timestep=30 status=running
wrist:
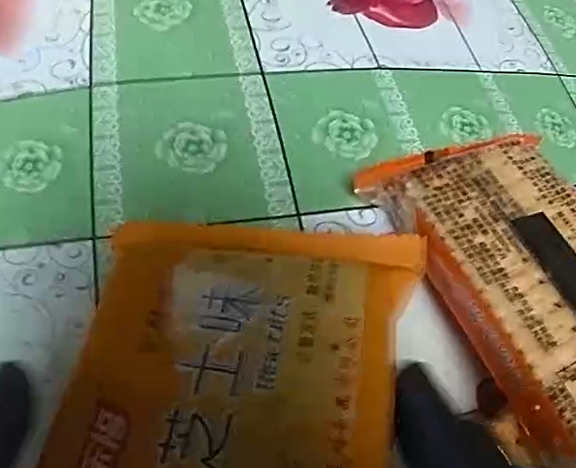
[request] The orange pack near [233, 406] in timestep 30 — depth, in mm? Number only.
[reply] 102
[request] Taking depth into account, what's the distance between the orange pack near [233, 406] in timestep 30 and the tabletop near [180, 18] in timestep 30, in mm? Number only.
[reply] 151
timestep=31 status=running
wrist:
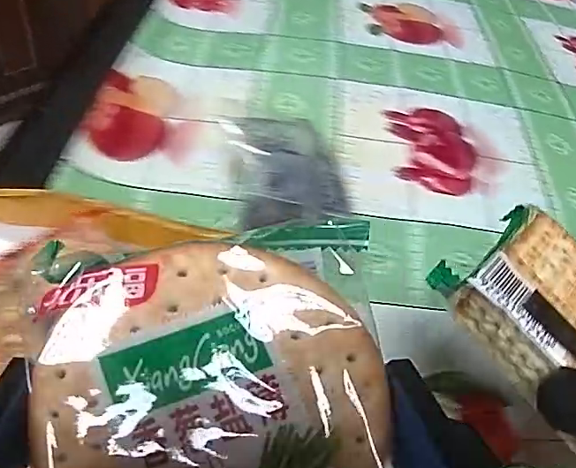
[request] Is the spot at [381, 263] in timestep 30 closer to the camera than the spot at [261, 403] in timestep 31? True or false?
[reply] false
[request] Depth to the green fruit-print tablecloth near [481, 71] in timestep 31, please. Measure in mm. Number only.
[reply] 421
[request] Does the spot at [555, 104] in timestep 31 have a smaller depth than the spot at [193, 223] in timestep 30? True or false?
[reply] false
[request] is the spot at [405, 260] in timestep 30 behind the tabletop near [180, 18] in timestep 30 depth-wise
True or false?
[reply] false
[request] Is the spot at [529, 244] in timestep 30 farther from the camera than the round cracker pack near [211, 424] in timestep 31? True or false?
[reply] true
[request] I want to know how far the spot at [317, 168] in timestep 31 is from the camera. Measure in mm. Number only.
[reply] 270
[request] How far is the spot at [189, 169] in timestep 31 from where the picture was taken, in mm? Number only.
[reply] 312
